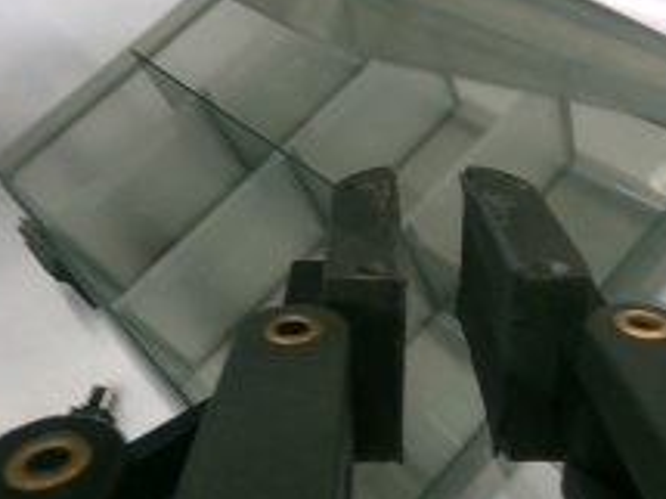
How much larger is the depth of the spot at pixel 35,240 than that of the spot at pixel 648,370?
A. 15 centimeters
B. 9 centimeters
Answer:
A
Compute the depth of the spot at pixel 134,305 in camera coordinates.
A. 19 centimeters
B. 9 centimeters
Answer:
A
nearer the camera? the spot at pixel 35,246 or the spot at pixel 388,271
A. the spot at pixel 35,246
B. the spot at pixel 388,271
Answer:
B
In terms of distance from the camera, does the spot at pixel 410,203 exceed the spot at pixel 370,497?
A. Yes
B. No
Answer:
A
